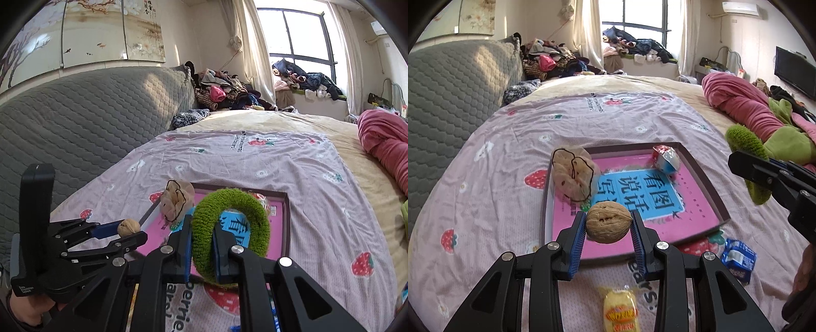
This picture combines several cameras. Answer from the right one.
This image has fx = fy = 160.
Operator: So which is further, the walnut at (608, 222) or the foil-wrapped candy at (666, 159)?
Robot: Farther: the foil-wrapped candy
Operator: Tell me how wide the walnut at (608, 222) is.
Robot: 3.2 centimeters wide.
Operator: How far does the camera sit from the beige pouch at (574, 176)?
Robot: Estimated at 27.0 centimeters.
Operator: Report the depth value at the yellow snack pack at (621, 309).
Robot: About 13.1 centimeters.
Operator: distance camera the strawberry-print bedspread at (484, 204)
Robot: Close to 24.7 centimeters.
